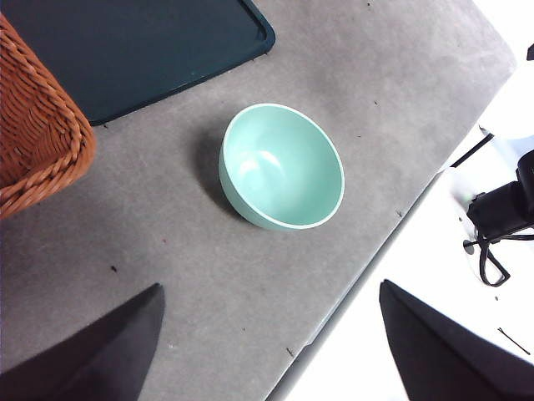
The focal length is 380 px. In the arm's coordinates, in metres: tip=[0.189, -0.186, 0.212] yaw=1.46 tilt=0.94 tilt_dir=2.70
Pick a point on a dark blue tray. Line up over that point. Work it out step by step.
Dark blue tray: pixel (121, 54)
Going straight down, the gripper lands at: (166, 360)
Gap right in the image: about -0.081 m
Gap up in the image: about 0.255 m
Image right, in the arm's axes = (cos(yaw), sin(yaw)) = (cos(1.46), sin(1.46)) = (0.111, 0.994)
Image up, in the arm's axes = (-sin(yaw), cos(yaw)) = (-0.994, 0.111)
Move = gap right * image right + gap up * image up = -0.081 * (0.111, 0.994) + 0.255 * (-0.994, 0.111) = (-0.262, -0.052) m
Target = tip + move = (0.189, -0.186) + (-0.262, -0.052) = (-0.073, -0.238) m
Distance to move = sqrt((-0.262)^2 + (-0.052)^2) = 0.267 m
Lined up already (within 0.02 m)? 0.267 >= 0.02, so no
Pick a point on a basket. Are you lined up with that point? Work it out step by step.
Basket: pixel (47, 138)
Going straight down, the gripper lands at: (166, 360)
Gap right in the image: about -0.107 m
Gap up in the image: about 0.128 m
Image right, in the arm's axes = (cos(yaw), sin(yaw)) = (cos(1.46), sin(1.46)) = (0.111, 0.994)
Image up, in the arm's axes = (-sin(yaw), cos(yaw)) = (-0.994, 0.111)
Move = gap right * image right + gap up * image up = -0.107 * (0.111, 0.994) + 0.128 * (-0.994, 0.111) = (-0.139, -0.092) m
Target = tip + move = (0.189, -0.186) + (-0.139, -0.092) = (0.050, -0.278) m
Distance to move = sqrt((-0.139)^2 + (-0.092)^2) = 0.167 m
Lined up (within 0.02 m)? 0.167 >= 0.02, so no
